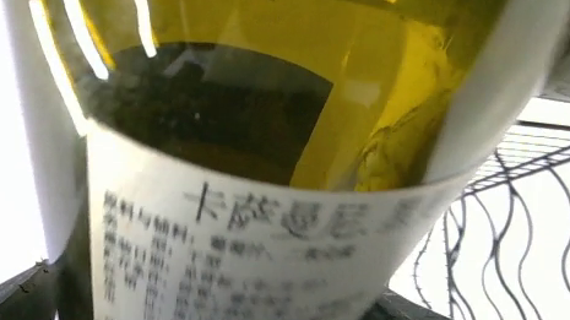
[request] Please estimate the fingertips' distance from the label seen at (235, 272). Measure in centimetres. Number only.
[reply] 8.2
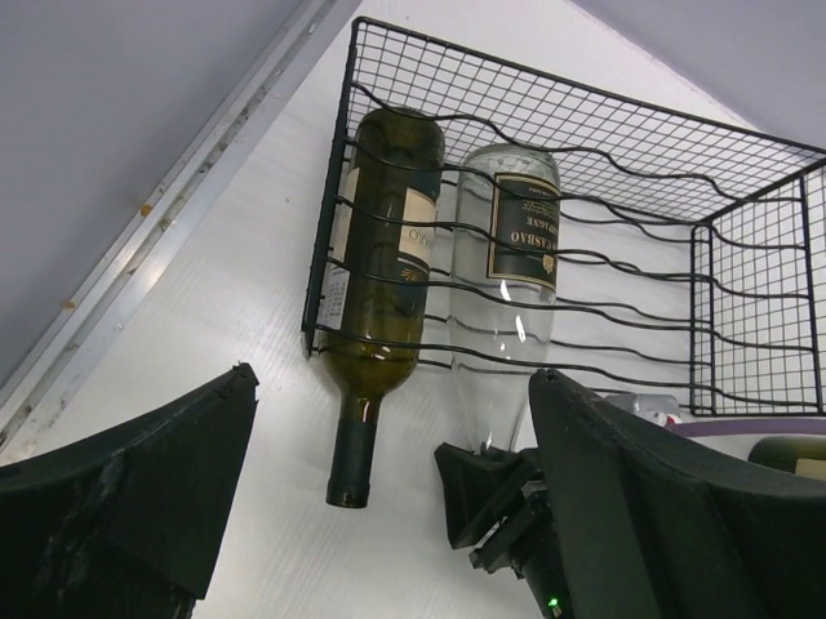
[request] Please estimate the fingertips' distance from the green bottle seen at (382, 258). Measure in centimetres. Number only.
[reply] 21.2
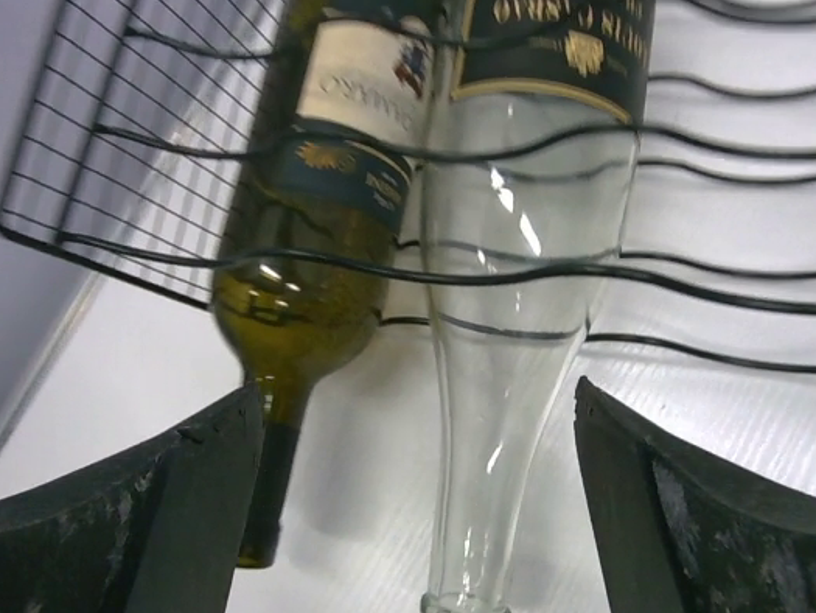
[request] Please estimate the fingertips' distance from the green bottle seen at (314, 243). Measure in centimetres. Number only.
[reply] 11.4
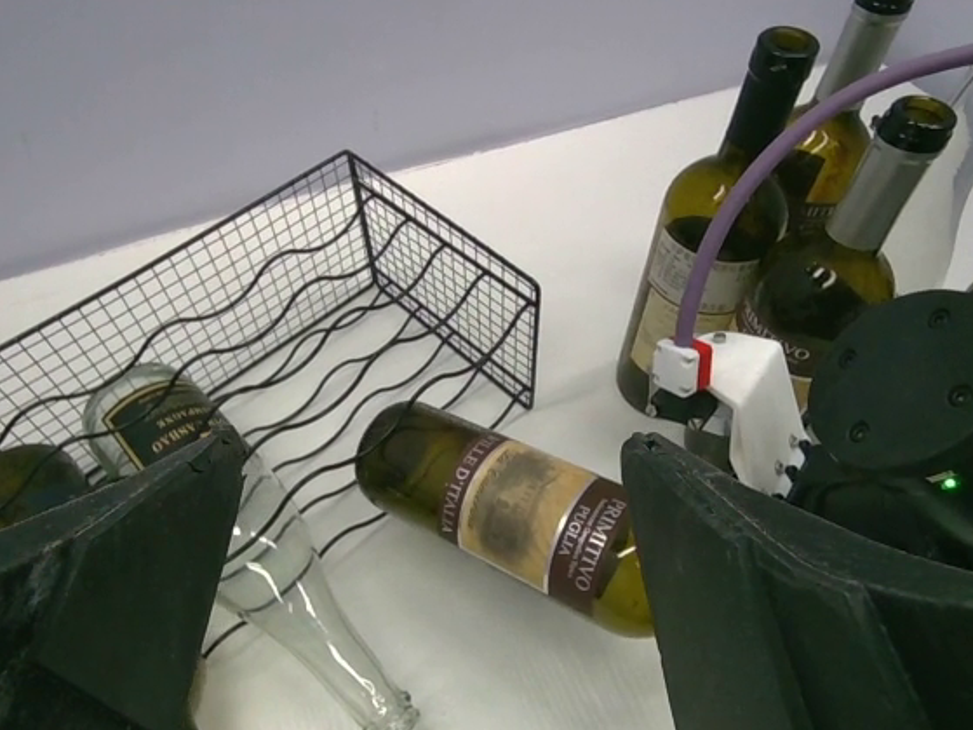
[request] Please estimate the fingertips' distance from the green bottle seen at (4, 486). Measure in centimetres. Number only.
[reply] 40.5
